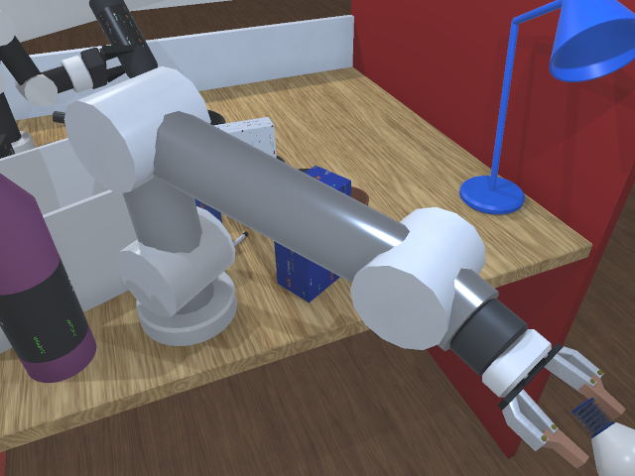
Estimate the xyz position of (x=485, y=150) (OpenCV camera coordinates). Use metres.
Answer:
(0.348, -0.182, 1.050)

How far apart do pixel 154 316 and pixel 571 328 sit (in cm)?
137.7

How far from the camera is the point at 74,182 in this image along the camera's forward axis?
2.763 feet

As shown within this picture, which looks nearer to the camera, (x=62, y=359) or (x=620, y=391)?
(x=62, y=359)

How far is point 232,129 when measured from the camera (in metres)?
0.839

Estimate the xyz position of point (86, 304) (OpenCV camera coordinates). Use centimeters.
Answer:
(-33.5, 9.7, 73.8)

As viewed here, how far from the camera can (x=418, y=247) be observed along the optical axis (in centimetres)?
49.5

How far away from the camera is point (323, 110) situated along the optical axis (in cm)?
128.5

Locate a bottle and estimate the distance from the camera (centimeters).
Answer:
(124,35), 115.9 centimeters

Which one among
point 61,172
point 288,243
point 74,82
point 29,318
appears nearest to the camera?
point 288,243

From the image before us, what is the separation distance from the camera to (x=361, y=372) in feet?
4.827

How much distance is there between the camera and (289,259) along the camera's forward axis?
72.8cm

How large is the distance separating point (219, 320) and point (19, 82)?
2.510 ft

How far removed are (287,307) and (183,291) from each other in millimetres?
172

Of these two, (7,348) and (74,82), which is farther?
(74,82)

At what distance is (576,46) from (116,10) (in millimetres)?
980

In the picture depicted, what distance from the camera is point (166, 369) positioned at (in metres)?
0.659

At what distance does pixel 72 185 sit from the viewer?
33.16 inches
